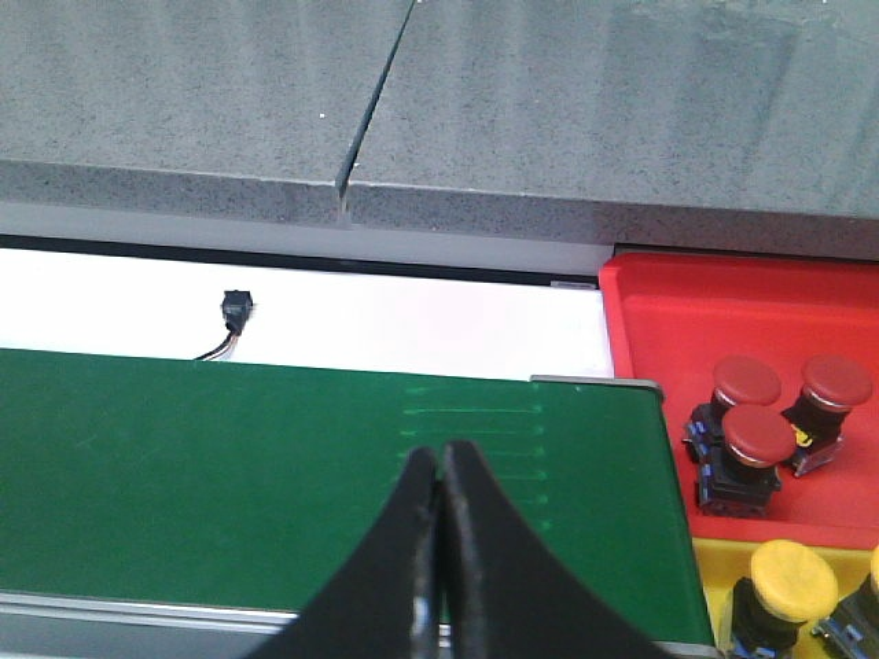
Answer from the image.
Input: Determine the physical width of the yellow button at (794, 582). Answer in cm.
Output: 3.7
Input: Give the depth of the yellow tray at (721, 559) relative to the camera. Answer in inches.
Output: 14.7
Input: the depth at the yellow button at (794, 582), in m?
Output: 0.308
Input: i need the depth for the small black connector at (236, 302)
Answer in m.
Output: 0.537
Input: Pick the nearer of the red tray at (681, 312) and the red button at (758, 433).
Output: red button
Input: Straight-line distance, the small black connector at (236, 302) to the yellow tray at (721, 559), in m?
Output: 0.382
